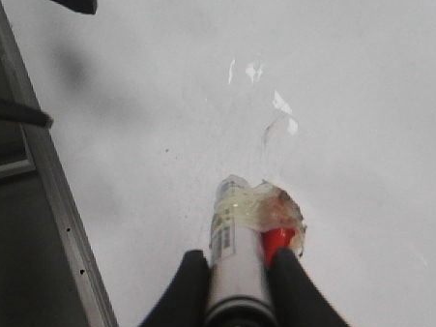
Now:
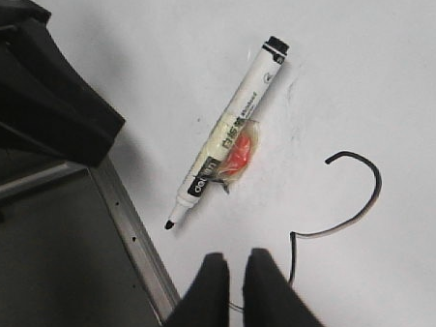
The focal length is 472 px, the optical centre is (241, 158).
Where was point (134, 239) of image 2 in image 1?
[82, 272]
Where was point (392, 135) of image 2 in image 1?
[370, 198]
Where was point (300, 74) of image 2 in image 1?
[279, 117]
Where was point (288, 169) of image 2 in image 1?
hidden
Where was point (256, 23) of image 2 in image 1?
[238, 56]
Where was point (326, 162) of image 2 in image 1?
hidden
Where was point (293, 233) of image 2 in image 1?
hidden
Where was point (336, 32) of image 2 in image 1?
[322, 78]
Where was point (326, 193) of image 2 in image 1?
hidden
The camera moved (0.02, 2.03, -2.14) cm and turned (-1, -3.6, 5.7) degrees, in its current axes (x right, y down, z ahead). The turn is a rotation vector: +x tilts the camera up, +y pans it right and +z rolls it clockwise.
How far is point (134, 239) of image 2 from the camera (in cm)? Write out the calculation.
In image 1: (82, 272)
Lens distortion: small
Without the rotation = (82, 272) rotated by (1, 3.6, -5.7) degrees = (126, 275)
Shift in y = 275 - 239 = 36 px
Pixels from centre = 275 - 158 = 117 px
Depth = (focal length * move down - pixels from centre * move ahead) / shift = (472 * 2.03 - 117 * (-2.14)) / 36 = (958.16 - (-250.38)) / 36 = 1208.54 / 36 = 33.6 cm
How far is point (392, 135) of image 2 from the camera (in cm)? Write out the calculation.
In image 1: (370, 198)
Lens distortion: small
Without the rotation = (370, 198) rotated by (1, 3.6, -5.7) degrees = (405, 176)
Shift in y = 176 - 135 = 41 px
Pixels from centre = 176 - 158 = 18 px
Depth = (focal length * move down - pixels from centre * move ahead) / shift = (472 * 2.03 - 18 * (-2.14)) / 41 = (958.16 - (-38.52)) / 41 = 996.68 / 41 = 24.3 cm
